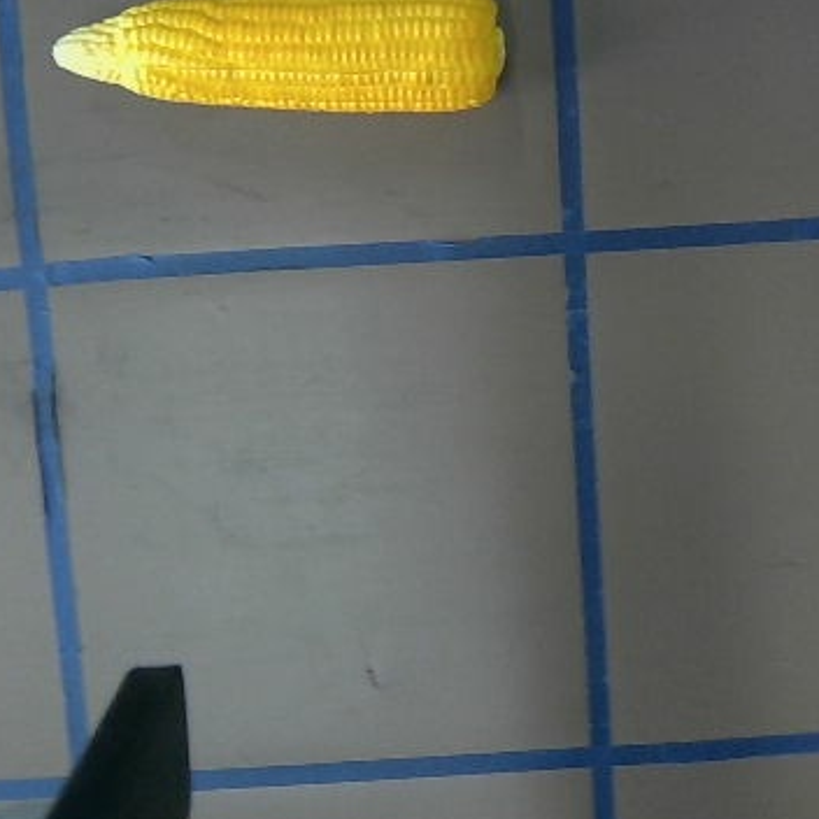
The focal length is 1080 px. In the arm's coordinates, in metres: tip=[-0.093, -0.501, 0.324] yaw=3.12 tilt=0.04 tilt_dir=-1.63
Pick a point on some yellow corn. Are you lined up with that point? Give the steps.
Yellow corn: at (340, 50)
Spot straight below the gripper: (450, 376)
Gap right in the picture ≈ -0.043 m
Gap up in the picture ≈ 0.137 m
Picture right, in the arm's axes = (cos(yaw), sin(yaw)) = (cos(3.12), sin(3.12)) = (-1.000, 0.022)
Picture up, in the arm's axes = (-sin(yaw), cos(yaw)) = (-0.022, -1.000)
Move = gap right * picture right + gap up * picture up = -0.043 * (-1.000, 0.022) + 0.137 * (-0.022, -1.000) = (0.040, -0.138) m
New position = tip + move = (-0.093, -0.501) + (0.040, -0.138) = (-0.053, -0.639) m
Length of the move = sqrt(0.040^2 + (-0.138)^2) = 0.144 m
Lined up (within 0.02 m)? 0.144 >= 0.02, so no
